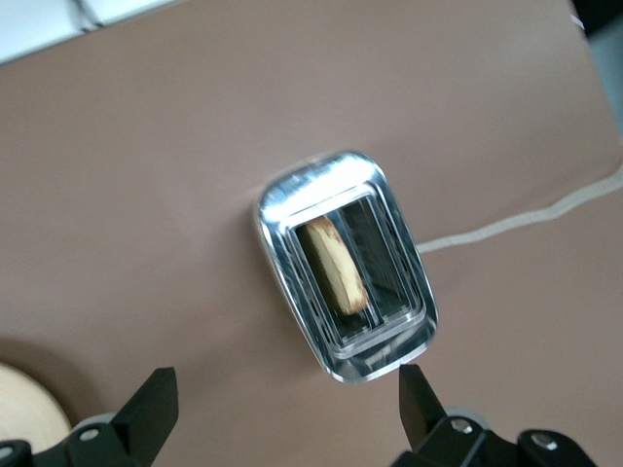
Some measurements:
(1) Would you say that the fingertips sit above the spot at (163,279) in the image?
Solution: No.
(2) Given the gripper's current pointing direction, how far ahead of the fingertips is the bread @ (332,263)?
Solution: 23.2 cm.
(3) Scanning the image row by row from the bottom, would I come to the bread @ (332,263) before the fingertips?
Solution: No.
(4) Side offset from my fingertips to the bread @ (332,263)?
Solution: 3.2 cm right.
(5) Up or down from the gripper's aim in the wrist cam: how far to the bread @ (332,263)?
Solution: 0.4 cm up.
